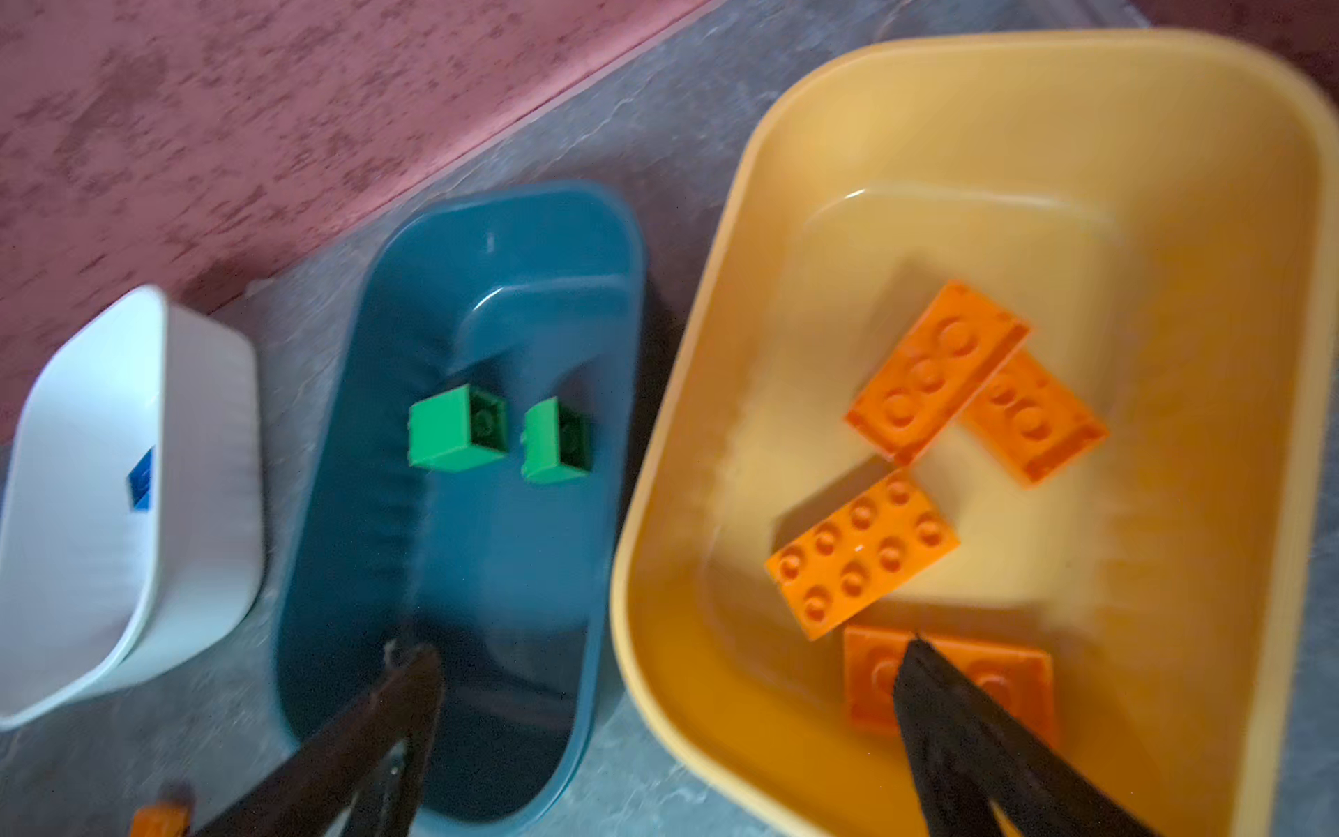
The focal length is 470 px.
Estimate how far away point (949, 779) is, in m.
0.08
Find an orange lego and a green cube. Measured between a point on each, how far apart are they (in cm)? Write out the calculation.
Orange lego: at (964, 335), depth ≈ 17.6 cm
Green cube: at (457, 423), depth ≈ 24.4 cm
Gap across the image ≈ 22.2 cm
Depth gap = 24.4 - 17.6 = 6.8 cm
Total distance = √(gap across the image² + depth gap²) = √(22.2² + 6.8²) = 23.2 cm
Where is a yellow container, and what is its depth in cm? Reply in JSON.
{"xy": [1109, 176], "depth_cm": 17.7}
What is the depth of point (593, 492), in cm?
24.2
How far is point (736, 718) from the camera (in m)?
0.16
